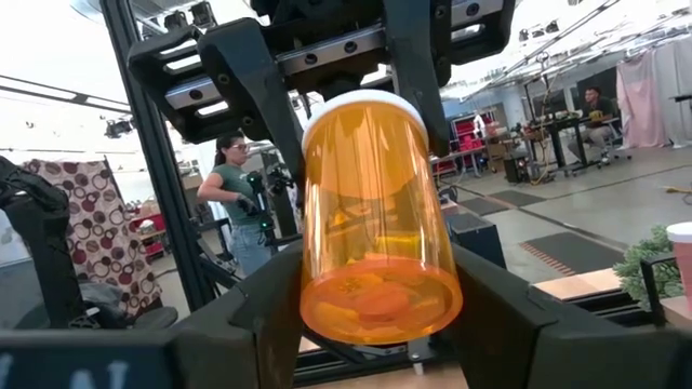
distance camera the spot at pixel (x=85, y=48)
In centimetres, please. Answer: 277.2 centimetres
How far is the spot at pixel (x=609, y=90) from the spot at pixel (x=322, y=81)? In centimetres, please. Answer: 638.0 centimetres
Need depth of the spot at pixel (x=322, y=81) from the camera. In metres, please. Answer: 0.192 metres
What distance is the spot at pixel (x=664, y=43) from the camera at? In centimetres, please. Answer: 458.0 centimetres
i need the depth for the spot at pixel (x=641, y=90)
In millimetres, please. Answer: 4881 millimetres
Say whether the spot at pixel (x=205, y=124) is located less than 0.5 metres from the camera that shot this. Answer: Yes
